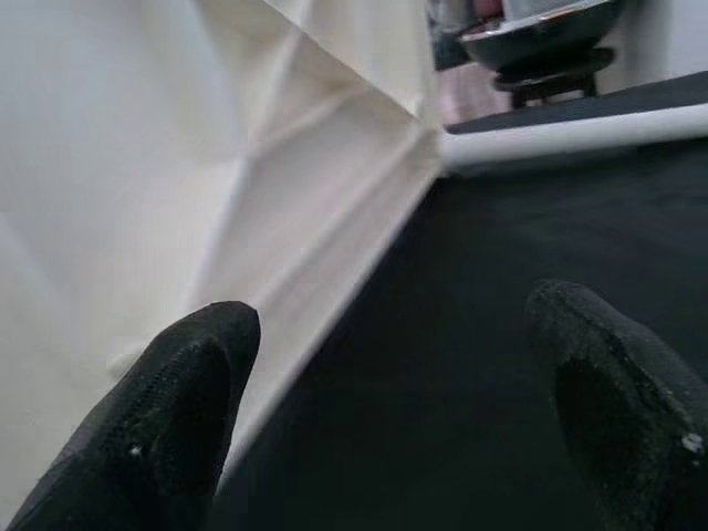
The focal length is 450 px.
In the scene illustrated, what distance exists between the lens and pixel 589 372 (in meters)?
0.074

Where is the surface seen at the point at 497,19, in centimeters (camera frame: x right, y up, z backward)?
(33.6, 56.4, -105.4)

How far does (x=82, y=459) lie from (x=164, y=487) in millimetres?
12

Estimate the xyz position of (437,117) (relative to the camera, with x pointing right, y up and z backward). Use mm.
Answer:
(83, 141, -447)

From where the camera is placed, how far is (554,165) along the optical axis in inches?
17.64

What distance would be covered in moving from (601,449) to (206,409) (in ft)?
0.210

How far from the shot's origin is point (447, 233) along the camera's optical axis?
38.4 centimetres

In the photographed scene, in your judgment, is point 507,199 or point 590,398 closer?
point 590,398

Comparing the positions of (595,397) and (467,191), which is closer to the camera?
(595,397)

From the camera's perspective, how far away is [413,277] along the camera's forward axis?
1.112 ft

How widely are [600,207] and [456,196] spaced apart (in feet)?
0.418

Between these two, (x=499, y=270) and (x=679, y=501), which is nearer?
(x=679, y=501)

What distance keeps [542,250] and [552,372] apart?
26.5cm

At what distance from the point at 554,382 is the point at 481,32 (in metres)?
1.128

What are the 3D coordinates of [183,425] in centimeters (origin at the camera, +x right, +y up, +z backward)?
(-2.6, -2.5, -6.7)

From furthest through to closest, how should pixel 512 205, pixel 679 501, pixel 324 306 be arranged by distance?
pixel 512 205 → pixel 324 306 → pixel 679 501

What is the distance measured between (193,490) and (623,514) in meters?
0.065

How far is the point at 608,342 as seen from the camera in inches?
2.79

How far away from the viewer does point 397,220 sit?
1.288 feet

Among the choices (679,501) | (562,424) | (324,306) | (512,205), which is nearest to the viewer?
(679,501)

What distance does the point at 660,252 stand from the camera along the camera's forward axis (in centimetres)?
29.3

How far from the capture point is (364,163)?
34.0 centimetres

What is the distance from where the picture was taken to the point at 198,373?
71mm
